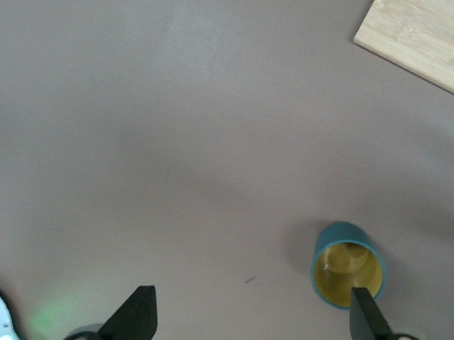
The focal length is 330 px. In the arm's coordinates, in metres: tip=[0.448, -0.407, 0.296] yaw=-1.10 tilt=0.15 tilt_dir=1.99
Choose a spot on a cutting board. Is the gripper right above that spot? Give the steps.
Cutting board: pixel (413, 24)
Where the gripper would land: (299, 207)
Gap right in the image ≈ 0.146 m
Gap up in the image ≈ 0.233 m
Image right, in the arm's axes = (cos(yaw), sin(yaw)) = (cos(-1.10), sin(-1.10)) = (0.454, -0.891)
Image up, in the arm's axes = (-sin(yaw), cos(yaw)) = (0.891, 0.454)
Move = gap right × image right + gap up × image up = 0.146 × (0.454, -0.891) + 0.233 × (0.891, 0.454) = (0.274, -0.024) m
New position = tip + move = (0.448, -0.407) + (0.274, -0.024) = (0.722, -0.431) m
Length of the move = √(0.274² + (-0.024)²) = 0.275 m
Lined up (within 0.02 m)? 0.275 ≥ 0.02, so no
